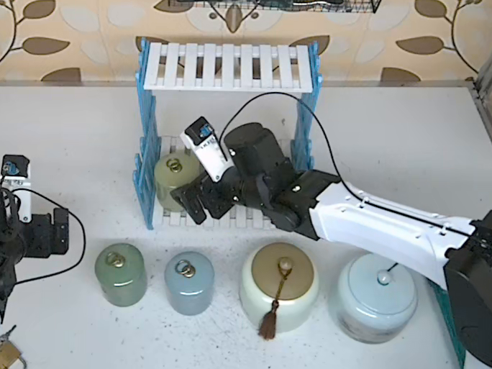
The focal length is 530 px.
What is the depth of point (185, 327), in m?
0.880
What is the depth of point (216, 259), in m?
0.959
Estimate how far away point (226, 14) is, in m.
1.119
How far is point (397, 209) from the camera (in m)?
0.577
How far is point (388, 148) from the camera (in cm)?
110.5
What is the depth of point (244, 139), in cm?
69.1
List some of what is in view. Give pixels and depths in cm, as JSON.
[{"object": "brass padlock", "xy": [8, 352], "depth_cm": 85.1}]
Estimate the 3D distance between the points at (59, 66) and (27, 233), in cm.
59.1
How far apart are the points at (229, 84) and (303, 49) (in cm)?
14.9
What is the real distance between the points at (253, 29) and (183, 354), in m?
0.665
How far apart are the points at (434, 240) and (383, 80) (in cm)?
80.1
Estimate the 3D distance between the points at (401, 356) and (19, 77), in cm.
98.9
